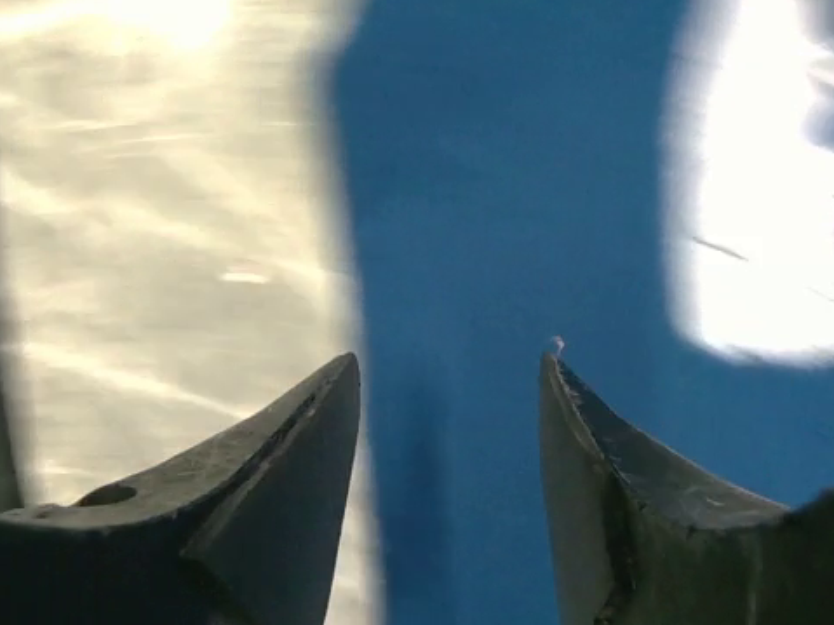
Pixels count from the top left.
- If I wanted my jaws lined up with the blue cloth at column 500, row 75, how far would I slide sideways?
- right: 0.014 m
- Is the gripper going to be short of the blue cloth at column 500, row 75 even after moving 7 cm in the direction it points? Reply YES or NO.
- YES
